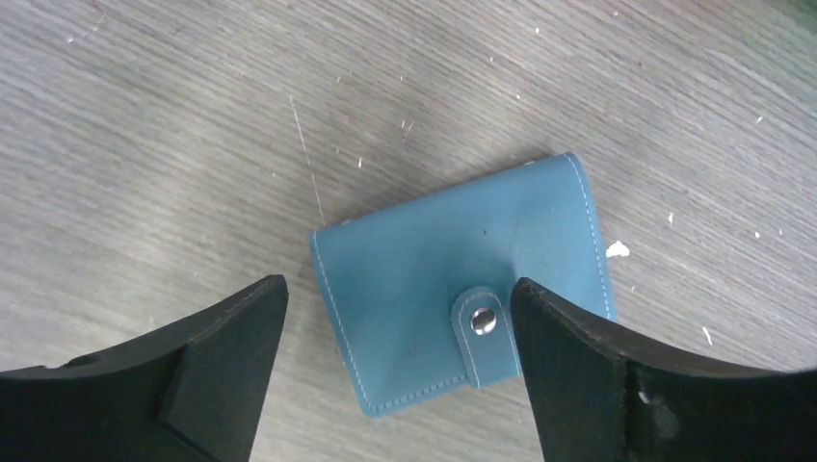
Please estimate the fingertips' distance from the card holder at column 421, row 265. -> 1.2 cm.
